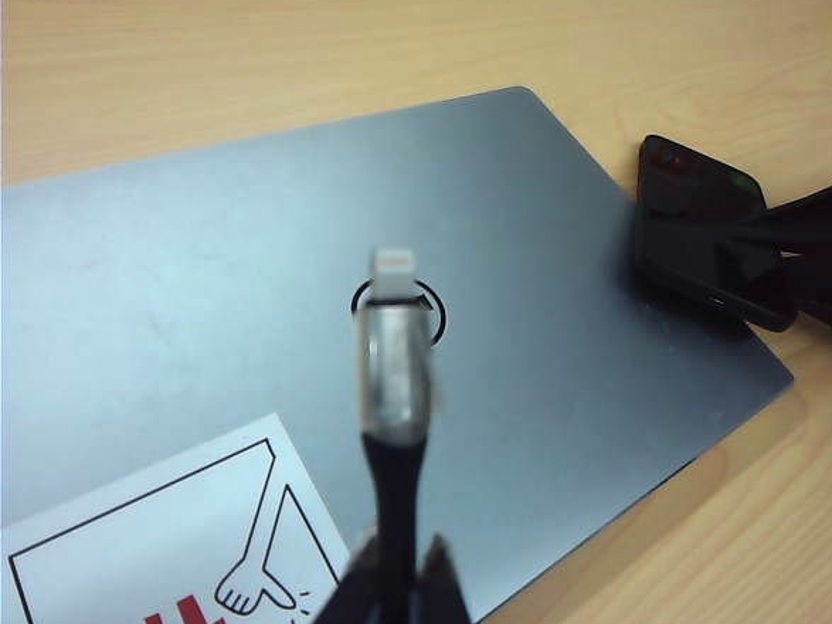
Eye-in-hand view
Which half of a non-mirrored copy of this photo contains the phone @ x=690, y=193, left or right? right
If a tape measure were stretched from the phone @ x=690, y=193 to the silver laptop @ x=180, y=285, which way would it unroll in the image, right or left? left
